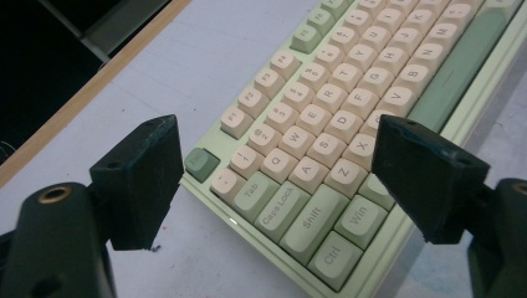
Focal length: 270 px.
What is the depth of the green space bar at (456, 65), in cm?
15.2
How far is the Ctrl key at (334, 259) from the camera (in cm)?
12.6
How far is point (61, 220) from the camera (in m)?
0.061
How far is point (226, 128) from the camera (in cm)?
18.7
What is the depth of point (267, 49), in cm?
27.1
